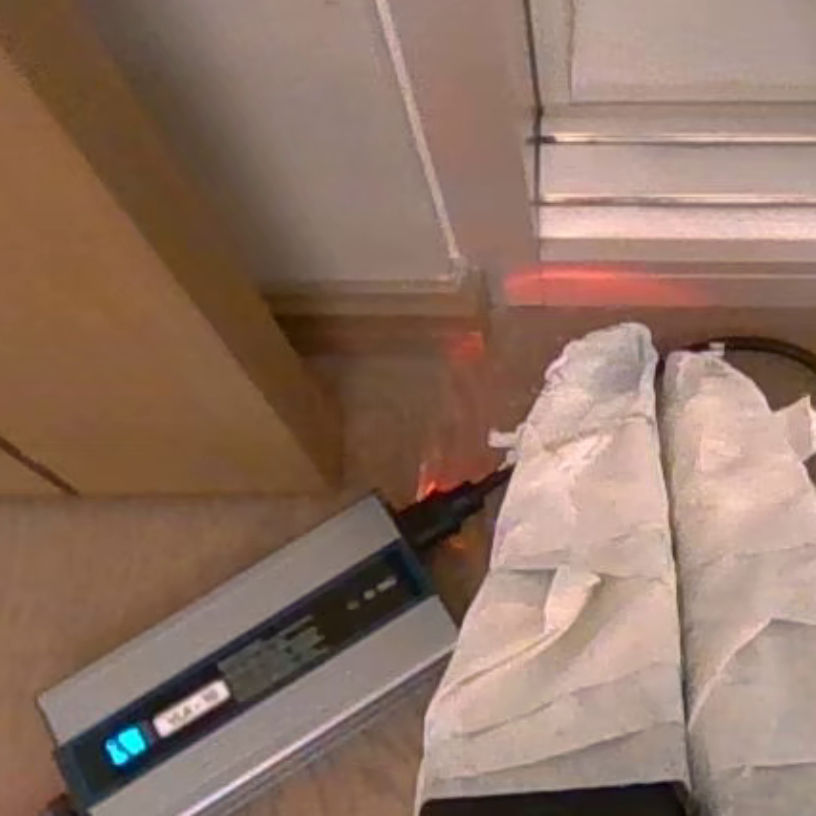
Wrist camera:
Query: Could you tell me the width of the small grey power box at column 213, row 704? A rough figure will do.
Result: 11 centimeters
